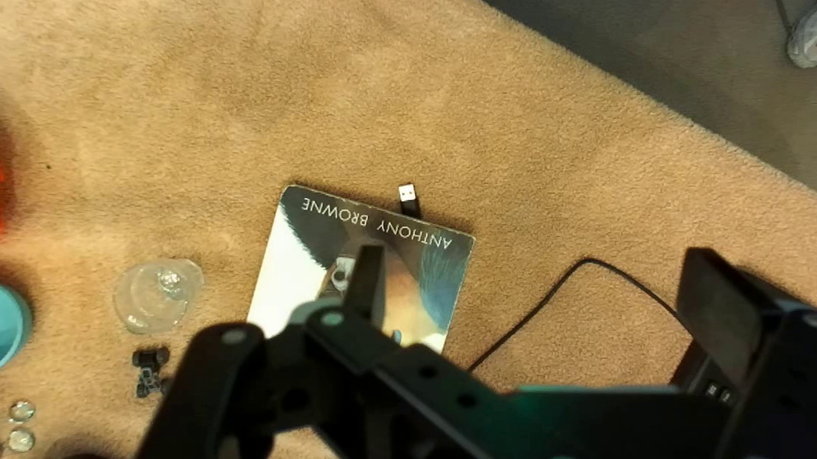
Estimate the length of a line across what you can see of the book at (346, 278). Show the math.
Physical span ≈ 16.0 cm
Edge pixels: (264, 255), (454, 310)
Apparent span = √((454 − 264)² + (310 − 255)²) = 198 px
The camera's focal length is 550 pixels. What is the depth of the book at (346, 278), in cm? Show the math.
Depth = focal length × physical span ÷ apparent span = 550 × 16.0 ÷ 198 = 44.4 cm
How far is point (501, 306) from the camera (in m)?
0.47
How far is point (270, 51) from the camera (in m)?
0.44
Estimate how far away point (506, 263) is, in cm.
47.1
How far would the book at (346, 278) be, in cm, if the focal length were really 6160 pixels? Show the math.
Depth = focal length × physical span ÷ apparent span = 6160 × 16.0 ÷ 198 = 497.8 cm
